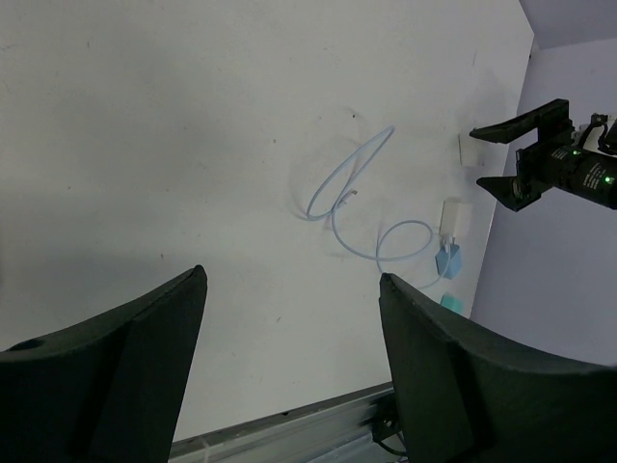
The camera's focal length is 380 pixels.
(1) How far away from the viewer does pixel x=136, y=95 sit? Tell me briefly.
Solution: Relative to the camera, pixel x=136, y=95 sits at a depth of 256 mm.
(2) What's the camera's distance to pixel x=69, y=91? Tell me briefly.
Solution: From the viewpoint of this photo, pixel x=69, y=91 is 228 mm away.
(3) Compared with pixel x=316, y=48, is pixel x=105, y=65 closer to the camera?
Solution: yes
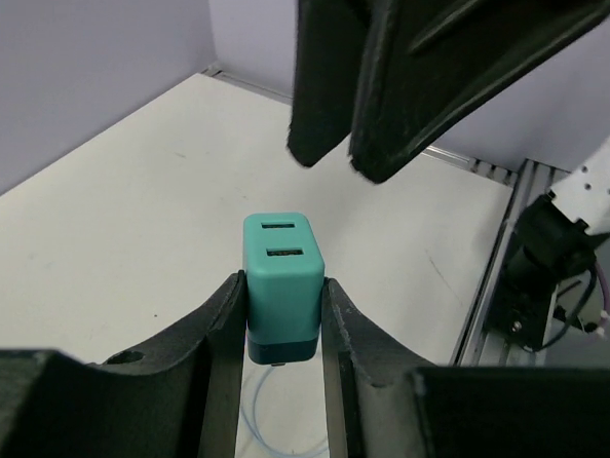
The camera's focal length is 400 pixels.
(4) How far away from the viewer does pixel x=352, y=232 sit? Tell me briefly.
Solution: Relative to the camera, pixel x=352, y=232 sits at a depth of 609 mm.
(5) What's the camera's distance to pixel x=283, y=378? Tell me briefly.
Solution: From the viewpoint of this photo, pixel x=283, y=378 is 458 mm away.
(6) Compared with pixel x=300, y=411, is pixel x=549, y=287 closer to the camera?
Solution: no
